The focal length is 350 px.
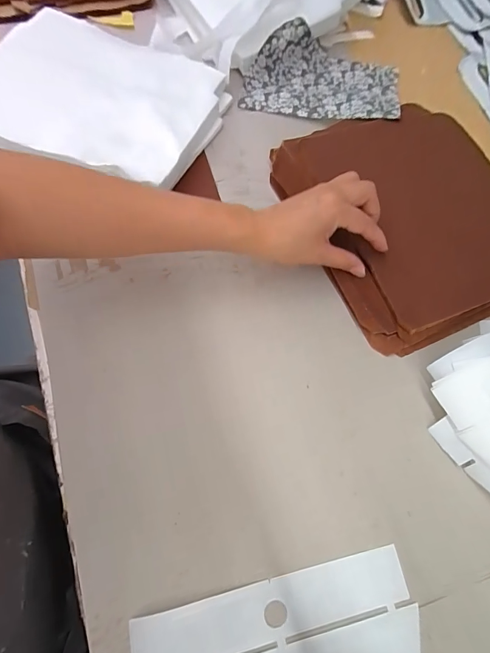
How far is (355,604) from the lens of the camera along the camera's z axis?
0.849 feet

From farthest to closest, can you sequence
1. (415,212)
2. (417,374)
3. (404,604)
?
(415,212)
(417,374)
(404,604)

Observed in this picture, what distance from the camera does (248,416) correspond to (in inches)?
12.88

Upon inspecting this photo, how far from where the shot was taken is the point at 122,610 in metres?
0.254

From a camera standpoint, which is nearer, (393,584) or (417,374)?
(393,584)

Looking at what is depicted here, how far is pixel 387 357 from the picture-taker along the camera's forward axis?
345 mm

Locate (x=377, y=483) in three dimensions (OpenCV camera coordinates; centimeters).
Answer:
(12.0, 14.2, 29.4)

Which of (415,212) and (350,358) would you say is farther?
(415,212)

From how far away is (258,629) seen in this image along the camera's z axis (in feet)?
0.824

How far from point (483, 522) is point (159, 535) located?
0.282 meters

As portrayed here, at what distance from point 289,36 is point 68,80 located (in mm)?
270

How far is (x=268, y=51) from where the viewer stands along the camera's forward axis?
0.468 m

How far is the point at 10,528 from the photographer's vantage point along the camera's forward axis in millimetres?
226

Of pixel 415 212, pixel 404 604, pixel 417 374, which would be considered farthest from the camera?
pixel 415 212

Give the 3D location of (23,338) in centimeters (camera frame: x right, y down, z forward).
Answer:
(-26.5, 1.8, 44.5)

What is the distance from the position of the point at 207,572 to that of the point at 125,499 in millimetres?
90

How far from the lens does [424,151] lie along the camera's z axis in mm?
408

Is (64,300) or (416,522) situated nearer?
(416,522)

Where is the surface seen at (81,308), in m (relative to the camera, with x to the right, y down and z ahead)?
(-0.160, -0.015, 0.363)

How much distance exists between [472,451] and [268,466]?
0.598 ft

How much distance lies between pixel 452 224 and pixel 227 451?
0.341m

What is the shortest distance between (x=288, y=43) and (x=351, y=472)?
1.700 ft

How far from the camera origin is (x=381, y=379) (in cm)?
33.6
